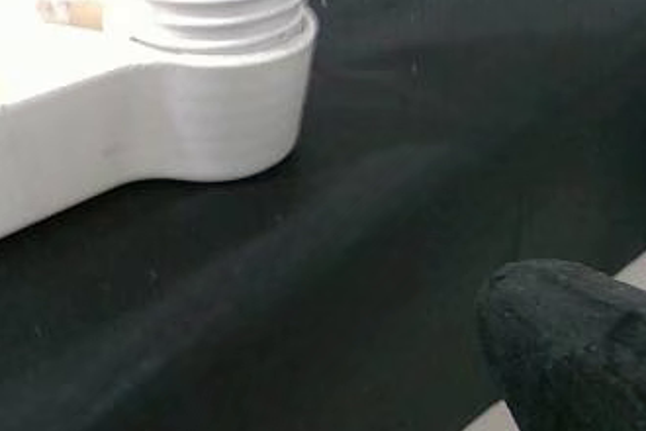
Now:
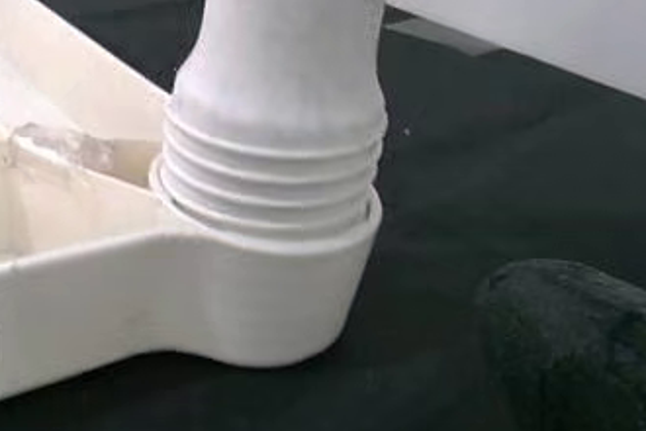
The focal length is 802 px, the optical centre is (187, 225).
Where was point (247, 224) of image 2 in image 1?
[201, 45]
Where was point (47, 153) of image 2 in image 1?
[7, 18]
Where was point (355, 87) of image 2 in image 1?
out of view
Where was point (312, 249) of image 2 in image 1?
[260, 60]
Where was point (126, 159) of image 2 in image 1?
[80, 13]
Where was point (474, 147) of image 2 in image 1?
out of view
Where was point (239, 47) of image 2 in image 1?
out of view
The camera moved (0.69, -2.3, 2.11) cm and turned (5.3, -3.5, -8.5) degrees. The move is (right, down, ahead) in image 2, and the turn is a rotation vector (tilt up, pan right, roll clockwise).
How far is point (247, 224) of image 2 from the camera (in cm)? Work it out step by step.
Match in image 1: (201, 45)
Lens distortion: small
Corrected for the turn = (201, 45) rotated by (-5.3, 3.5, 8.5) degrees = (270, 128)
Parallax in y = 128 - 224 = -96 px
Pixels from centre = 128 - 225 = -97 px
Depth = (focal length × move down - pixels from centre × move ahead) / parallax = (802 × (-2.3) - (-97) × 2.11) / (-96) = (-1844.6 - (-204.67)) / (-96) = -1639.93 / (-96) = 17.1 cm
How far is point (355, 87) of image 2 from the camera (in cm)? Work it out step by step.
Match in image 1: out of view, so can't triangulate
Depth ≈ 16.8 cm
